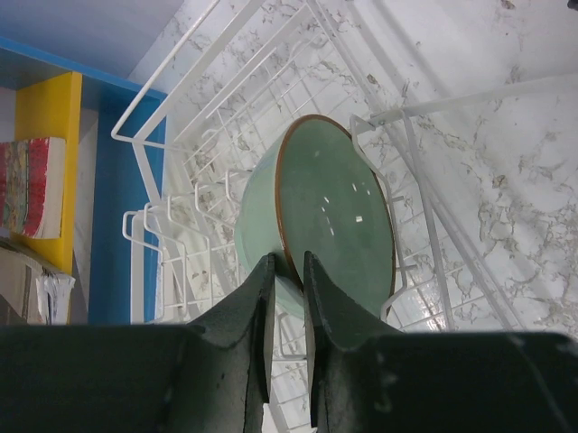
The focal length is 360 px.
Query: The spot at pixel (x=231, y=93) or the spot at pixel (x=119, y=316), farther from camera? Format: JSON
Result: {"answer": "spot at pixel (x=119, y=316)"}
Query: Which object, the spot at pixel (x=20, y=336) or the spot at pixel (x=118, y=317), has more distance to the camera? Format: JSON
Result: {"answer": "spot at pixel (x=118, y=317)"}
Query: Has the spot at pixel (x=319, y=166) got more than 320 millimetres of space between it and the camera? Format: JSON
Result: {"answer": false}
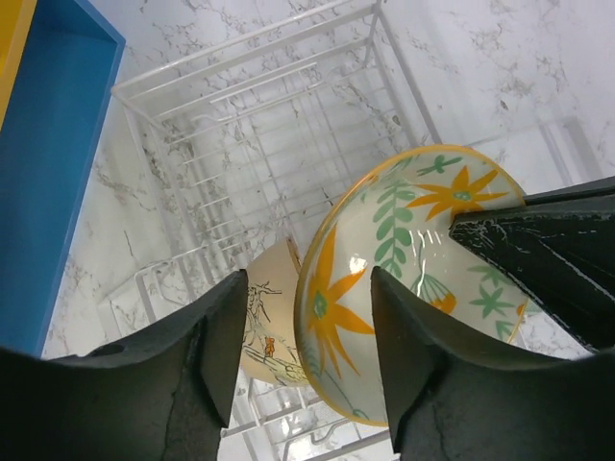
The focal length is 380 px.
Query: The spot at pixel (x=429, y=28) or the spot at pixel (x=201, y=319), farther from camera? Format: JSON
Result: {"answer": "spot at pixel (x=429, y=28)"}
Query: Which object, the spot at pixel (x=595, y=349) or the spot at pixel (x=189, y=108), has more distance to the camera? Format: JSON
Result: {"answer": "spot at pixel (x=189, y=108)"}
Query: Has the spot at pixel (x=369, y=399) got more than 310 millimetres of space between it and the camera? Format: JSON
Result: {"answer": false}
